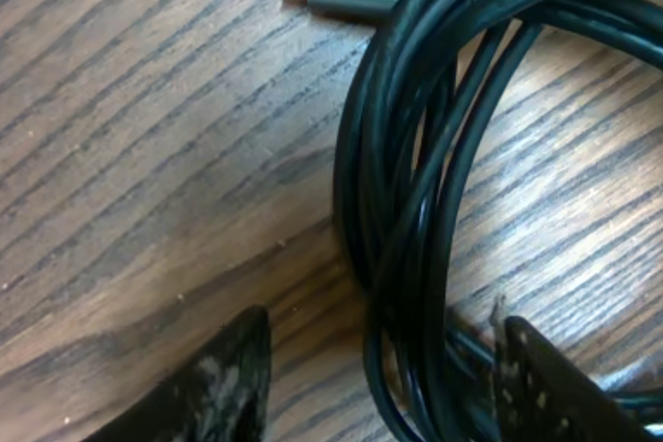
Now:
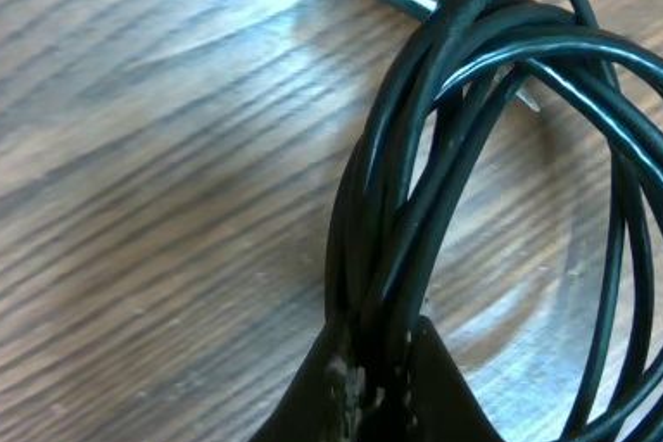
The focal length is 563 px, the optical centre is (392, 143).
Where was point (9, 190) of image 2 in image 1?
[149, 313]
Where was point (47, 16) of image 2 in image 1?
[187, 107]
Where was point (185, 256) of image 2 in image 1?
[348, 392]
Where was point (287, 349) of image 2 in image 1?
out of view
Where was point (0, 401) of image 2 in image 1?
out of view
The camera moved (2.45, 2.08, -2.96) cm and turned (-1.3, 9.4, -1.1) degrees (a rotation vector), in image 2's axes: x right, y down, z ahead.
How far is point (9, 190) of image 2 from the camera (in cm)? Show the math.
In image 1: (149, 313)
Lens distortion: small
With the camera's turn undone = (149, 313) rotated by (1.3, -9.4, 1.1) degrees = (29, 308)
Shift in y = 308 - 190 = 118 px
Pixels from centre = 308 - 143 = 165 px
Depth = (focal length * move down - pixels from centre * move ahead) / shift = (563 * 2.08 - 165 * (-2.96)) / 118 = (1171.04 - (-488.4)) / 118 = 1659.44 / 118 = 14.1 cm
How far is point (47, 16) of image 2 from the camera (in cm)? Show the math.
In image 1: (187, 107)
Lens distortion: small
With the camera's turn undone = (187, 107) rotated by (1.3, -9.4, 1.1) degrees = (75, 86)
Shift in y = 86 - 16 = 70 px
Pixels from centre = 86 - 143 = -57 px
Depth = (focal length * move down - pixels from centre * move ahead) / shift = (563 * 2.08 - (-57) * (-2.96)) / 70 = (1171.04 - 168.72) / 70 = 1002.32 / 70 = 14.3 cm
